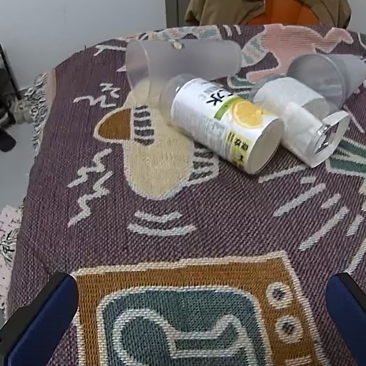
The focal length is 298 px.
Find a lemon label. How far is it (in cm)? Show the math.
Position in the image: (227, 124)
Edges: (204, 145), (234, 94)
Span in pixels = √((234 − 204)² + (145 − 94)²) = 59 px
True span ≈ 5.9 cm
Distance from the camera = focal length × true span / span in pixels = 298 × 5.9 / 59 = 29.8 cm
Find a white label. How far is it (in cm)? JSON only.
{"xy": [299, 119], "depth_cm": 28.0}
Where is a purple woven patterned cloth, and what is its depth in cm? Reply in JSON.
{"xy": [198, 239], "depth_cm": 25.3}
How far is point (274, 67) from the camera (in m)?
0.453
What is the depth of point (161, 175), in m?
0.301
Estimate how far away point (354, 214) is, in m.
0.270
